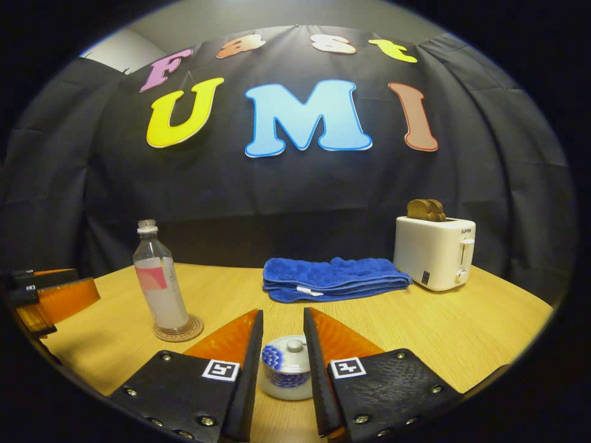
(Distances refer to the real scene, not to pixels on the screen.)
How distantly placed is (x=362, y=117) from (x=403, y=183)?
0.859ft

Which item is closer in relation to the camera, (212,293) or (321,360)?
(321,360)

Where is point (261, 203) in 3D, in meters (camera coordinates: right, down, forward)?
(-0.097, -0.057, 0.553)

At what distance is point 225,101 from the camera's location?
0.53 metres

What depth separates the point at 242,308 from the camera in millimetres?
329

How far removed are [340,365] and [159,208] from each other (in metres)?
0.71

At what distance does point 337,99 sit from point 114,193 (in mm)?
941

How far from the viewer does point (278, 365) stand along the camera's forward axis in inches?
4.73

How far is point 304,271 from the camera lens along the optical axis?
47.4cm

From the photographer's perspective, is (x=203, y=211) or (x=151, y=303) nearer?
(x=151, y=303)

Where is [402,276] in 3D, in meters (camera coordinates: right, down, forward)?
(0.236, 0.133, 0.371)

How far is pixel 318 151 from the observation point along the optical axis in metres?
0.53

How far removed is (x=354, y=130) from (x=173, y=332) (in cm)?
68.6

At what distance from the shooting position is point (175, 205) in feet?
1.84

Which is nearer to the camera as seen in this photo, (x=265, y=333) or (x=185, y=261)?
(x=265, y=333)

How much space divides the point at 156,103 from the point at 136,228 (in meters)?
0.57

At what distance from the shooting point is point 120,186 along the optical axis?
55.2cm

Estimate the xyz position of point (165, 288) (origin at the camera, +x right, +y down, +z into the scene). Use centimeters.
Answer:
(-17.4, 10.3, 20.9)

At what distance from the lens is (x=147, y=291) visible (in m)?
0.20

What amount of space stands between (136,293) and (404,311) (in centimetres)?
58.9

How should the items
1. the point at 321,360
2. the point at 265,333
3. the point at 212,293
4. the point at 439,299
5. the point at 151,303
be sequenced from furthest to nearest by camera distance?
the point at 212,293 → the point at 439,299 → the point at 265,333 → the point at 151,303 → the point at 321,360

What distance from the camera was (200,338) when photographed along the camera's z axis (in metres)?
0.22

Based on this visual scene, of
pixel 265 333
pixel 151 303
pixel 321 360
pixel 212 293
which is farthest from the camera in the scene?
pixel 212 293
